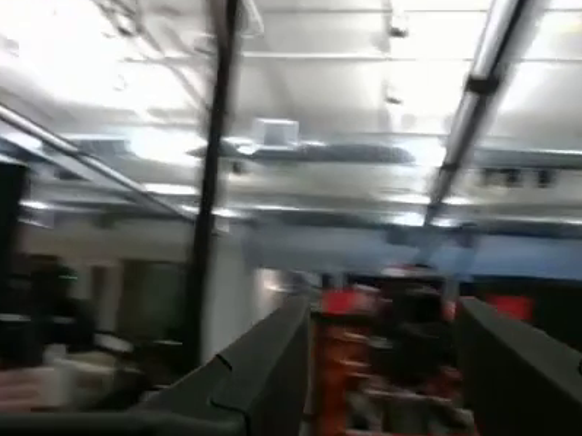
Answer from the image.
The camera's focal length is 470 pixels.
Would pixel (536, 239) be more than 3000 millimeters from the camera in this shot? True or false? True
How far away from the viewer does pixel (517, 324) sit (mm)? About 82 millimeters from the camera.
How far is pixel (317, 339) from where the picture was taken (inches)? 101.1 inches or so.
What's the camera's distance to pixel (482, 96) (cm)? It's 212.2 centimeters away.
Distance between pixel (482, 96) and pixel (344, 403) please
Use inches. Around 65.2 inches, point to point.
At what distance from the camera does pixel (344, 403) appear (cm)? The camera is 238.1 centimeters from pixel (344, 403).
